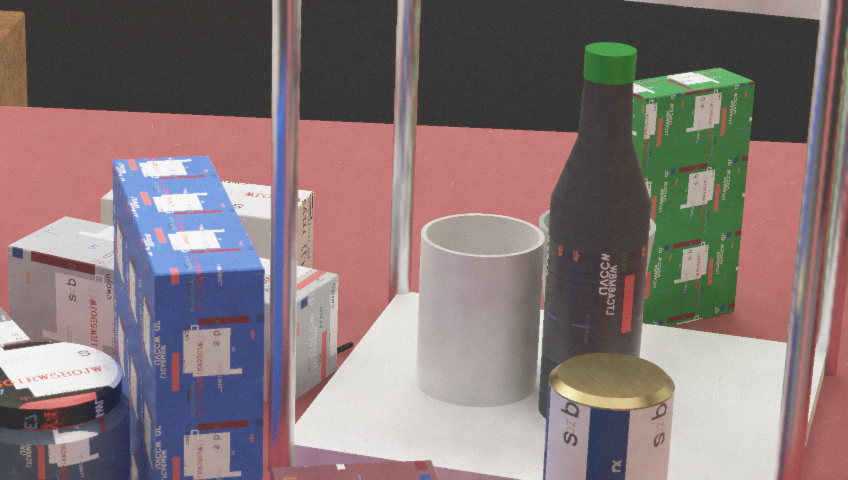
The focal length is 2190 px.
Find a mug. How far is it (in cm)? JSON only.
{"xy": [479, 309], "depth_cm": 132.8}
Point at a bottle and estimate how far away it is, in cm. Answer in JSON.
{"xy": [597, 225], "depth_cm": 127.8}
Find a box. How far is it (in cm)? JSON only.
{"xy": [693, 189], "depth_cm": 149.6}
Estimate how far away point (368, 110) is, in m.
4.099
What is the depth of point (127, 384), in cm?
119.2
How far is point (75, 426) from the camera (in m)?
1.084
